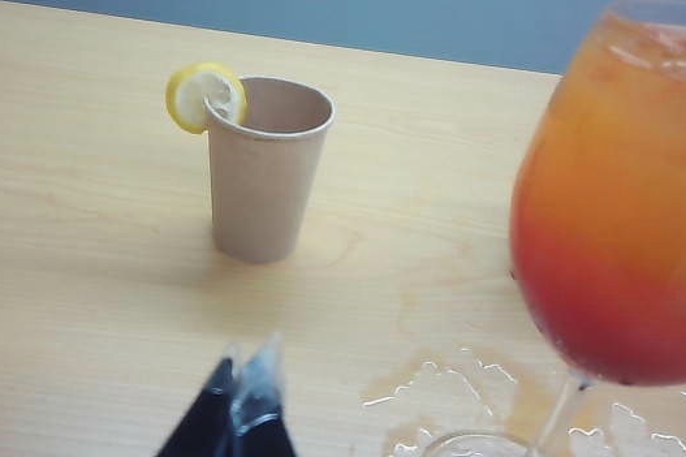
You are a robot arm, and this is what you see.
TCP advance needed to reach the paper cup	203 mm.
